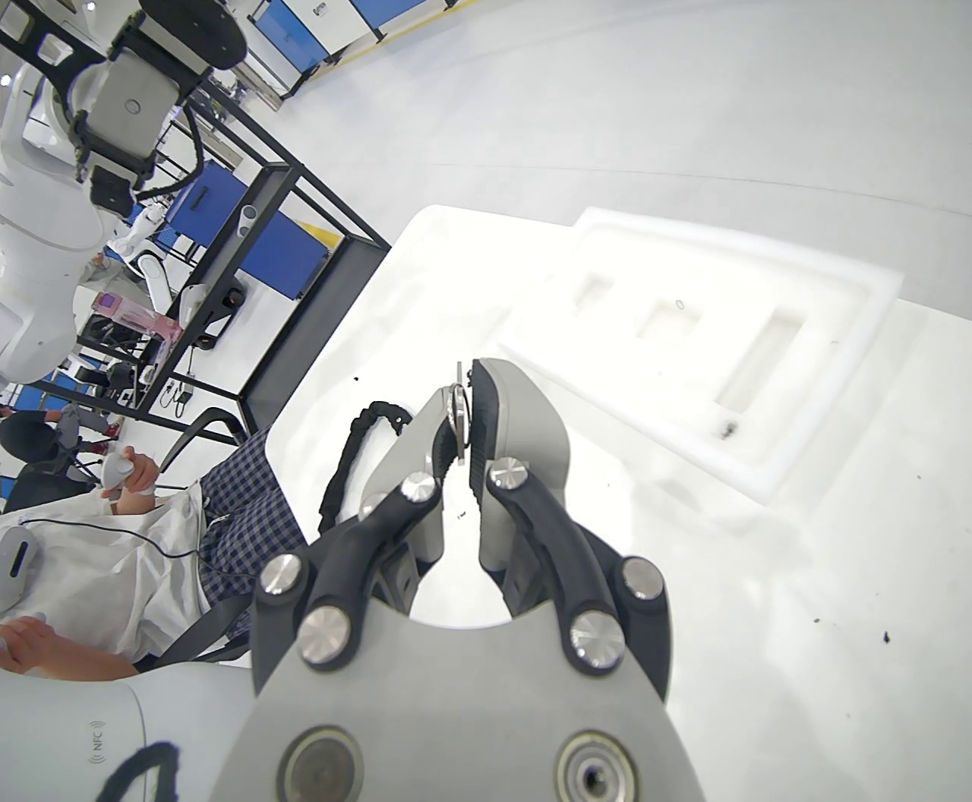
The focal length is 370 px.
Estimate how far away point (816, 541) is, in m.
0.25
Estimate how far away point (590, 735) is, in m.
0.05
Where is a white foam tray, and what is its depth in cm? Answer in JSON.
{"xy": [720, 343], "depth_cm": 31.3}
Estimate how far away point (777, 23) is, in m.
1.10
